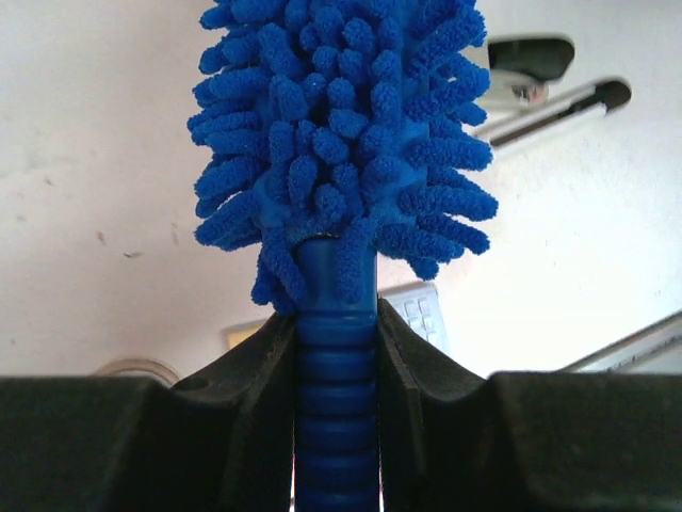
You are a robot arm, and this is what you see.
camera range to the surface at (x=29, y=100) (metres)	0.336
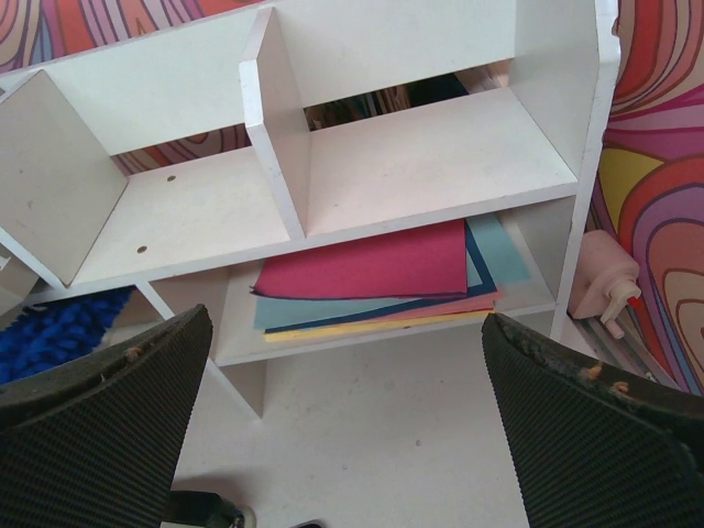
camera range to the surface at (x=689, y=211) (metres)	0.366
